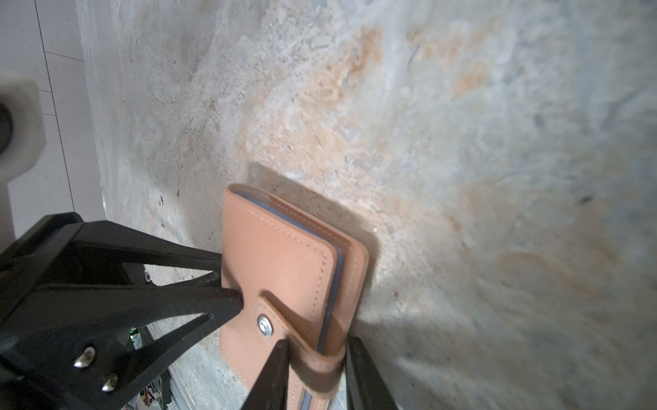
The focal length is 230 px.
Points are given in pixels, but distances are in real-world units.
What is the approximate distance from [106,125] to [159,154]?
0.812ft

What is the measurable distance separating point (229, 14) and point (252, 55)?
28mm

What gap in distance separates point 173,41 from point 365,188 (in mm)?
182

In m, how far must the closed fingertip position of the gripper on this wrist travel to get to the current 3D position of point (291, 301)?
0.022

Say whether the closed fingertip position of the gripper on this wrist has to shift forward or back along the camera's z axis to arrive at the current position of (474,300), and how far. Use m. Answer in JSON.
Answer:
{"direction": "back", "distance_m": 0.029}

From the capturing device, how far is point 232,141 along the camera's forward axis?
13.4 cm

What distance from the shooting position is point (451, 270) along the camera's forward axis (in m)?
0.068

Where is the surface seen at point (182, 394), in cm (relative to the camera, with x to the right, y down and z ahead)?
(-16.8, 20.3, 28.9)

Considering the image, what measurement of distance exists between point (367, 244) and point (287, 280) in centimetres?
3.5

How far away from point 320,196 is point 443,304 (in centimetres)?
5.7

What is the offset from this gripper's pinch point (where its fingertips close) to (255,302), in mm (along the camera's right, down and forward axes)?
(-28, -14, 16)

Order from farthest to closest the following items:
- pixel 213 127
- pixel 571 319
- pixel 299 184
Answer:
pixel 213 127, pixel 299 184, pixel 571 319

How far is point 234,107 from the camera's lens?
128mm

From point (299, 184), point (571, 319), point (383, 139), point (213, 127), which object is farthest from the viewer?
point (213, 127)

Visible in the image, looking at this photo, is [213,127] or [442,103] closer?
[442,103]

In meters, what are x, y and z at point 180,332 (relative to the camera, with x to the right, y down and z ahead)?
(-0.076, 0.058, 0.129)

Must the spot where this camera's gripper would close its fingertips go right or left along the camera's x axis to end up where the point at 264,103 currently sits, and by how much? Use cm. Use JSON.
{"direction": "left", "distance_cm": 2.4}

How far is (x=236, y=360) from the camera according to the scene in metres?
0.139

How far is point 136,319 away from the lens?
110 mm

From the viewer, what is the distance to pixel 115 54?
26.5cm

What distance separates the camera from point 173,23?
0.529ft

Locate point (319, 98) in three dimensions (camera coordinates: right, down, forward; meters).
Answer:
(0.001, -0.045, 0.090)

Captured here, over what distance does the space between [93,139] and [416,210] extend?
0.635m

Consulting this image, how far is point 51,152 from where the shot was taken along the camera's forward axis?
1.437 ft

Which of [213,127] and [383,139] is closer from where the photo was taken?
[383,139]

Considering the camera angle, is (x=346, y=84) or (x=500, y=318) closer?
(x=500, y=318)

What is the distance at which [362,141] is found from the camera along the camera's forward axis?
3.18 inches
